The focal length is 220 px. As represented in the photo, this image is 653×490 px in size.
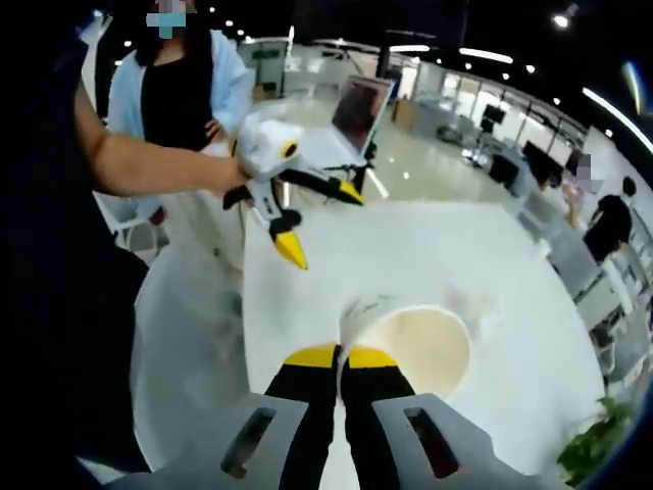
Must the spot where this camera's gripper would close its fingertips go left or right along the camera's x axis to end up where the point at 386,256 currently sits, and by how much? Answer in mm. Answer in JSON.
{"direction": "right", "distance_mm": 113}

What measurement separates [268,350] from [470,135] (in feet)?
20.391

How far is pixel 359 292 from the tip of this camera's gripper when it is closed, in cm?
33.5

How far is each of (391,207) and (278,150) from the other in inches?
20.88

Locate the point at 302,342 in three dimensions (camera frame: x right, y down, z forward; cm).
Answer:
(-6.3, 17.4, 36.5)

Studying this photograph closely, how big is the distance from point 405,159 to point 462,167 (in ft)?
4.739

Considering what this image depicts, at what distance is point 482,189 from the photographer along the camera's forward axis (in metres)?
3.130

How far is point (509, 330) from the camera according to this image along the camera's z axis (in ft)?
1.349

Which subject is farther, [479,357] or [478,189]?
[478,189]

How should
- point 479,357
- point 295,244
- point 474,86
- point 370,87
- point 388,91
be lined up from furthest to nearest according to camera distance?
point 474,86 → point 370,87 → point 388,91 → point 479,357 → point 295,244

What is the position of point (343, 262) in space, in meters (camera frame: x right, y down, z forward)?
(0.014, 0.036, 0.511)

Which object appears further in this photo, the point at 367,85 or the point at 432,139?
the point at 432,139

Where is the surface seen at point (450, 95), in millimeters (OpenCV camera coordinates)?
(2945, -3959, 4017)

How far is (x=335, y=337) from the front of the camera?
38.1 cm

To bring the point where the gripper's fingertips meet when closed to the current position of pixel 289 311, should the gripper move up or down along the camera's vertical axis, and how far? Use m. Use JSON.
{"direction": "down", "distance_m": 0.071}

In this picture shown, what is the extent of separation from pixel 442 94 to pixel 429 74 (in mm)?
664

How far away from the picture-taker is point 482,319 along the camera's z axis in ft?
1.119

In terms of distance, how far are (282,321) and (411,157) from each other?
3811 millimetres

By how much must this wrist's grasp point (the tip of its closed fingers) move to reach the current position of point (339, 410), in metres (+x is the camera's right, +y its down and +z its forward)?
(-0.008, 0.215, 0.155)

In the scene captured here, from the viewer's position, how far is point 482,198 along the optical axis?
9.472 ft

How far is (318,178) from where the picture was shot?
31.1cm

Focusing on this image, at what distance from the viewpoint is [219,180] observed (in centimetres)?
26.3

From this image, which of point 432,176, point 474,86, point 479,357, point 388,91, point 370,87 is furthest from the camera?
point 474,86

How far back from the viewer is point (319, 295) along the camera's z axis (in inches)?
17.35

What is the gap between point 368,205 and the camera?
2.261ft

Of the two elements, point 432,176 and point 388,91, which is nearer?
point 388,91

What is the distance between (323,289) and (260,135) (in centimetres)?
32.9
